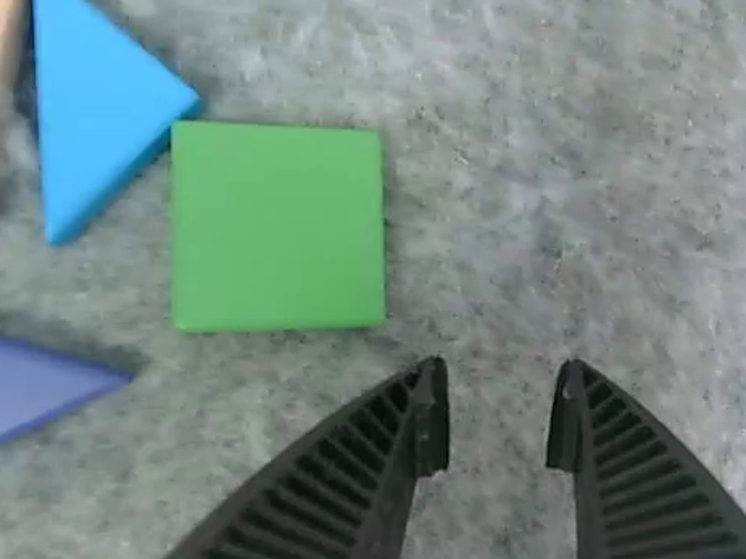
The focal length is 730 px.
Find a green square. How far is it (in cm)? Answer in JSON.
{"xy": [276, 207], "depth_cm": 12.8}
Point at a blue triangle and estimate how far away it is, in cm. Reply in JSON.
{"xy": [111, 102], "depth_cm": 12.5}
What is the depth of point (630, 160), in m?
0.159
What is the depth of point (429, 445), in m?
0.113
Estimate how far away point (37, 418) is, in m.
0.117
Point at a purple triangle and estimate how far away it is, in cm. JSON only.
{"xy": [26, 384], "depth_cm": 11.7}
